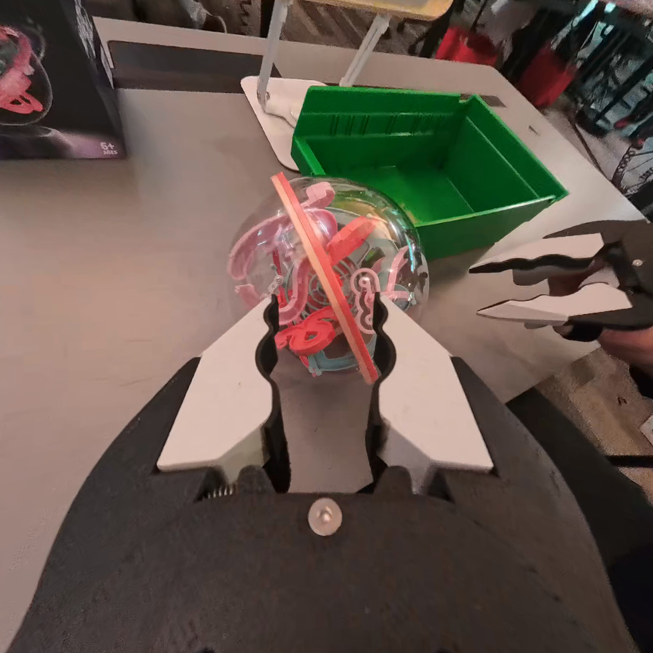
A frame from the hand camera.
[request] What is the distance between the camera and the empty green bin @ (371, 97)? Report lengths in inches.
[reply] 13.5
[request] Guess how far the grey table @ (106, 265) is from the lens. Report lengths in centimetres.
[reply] 26.9
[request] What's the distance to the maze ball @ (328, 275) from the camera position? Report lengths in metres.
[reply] 0.136
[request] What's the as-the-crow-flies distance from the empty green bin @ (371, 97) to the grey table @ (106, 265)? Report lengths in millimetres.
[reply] 362
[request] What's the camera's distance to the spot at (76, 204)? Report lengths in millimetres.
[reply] 288
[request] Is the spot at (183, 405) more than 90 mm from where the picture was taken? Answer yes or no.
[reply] no
